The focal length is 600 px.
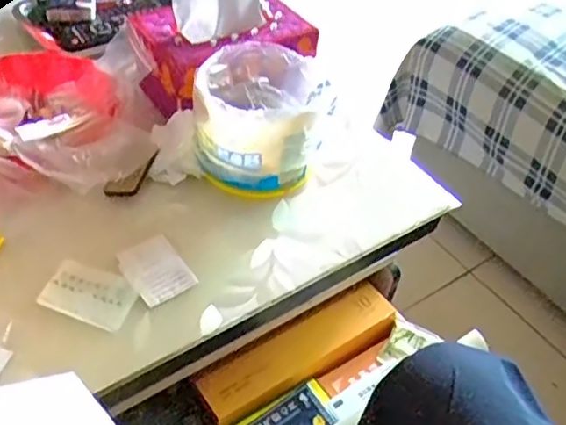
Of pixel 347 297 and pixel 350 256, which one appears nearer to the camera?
pixel 350 256

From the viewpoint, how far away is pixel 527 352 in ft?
4.013

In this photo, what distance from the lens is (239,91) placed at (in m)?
0.723

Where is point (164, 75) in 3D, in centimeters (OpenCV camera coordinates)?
(-14.0, -16.2, 71.5)

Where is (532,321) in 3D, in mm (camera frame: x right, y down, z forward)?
(495, 217, 1197)

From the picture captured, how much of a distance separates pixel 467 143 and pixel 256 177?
0.595 m

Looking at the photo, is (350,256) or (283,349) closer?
(350,256)

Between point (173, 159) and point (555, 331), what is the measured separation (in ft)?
2.848

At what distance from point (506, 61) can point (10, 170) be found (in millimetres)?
803

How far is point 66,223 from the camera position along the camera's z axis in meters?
0.624

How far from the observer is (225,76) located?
71.3 cm

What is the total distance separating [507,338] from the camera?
49.55 inches

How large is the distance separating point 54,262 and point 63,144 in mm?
137

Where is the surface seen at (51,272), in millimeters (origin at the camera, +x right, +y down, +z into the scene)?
(-225, 58, 585)

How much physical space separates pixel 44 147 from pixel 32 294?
0.165 m

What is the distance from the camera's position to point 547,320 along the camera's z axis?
1179mm

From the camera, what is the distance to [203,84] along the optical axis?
63.5 cm

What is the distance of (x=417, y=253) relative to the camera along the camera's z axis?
138.7 centimetres

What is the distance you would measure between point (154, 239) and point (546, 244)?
0.785 metres

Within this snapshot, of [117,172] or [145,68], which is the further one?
[145,68]

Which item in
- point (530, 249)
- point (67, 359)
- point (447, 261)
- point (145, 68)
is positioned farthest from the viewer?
point (447, 261)

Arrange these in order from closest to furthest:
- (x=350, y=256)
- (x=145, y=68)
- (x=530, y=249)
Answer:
(x=350, y=256) → (x=145, y=68) → (x=530, y=249)

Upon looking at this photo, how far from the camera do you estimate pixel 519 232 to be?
1.148 meters
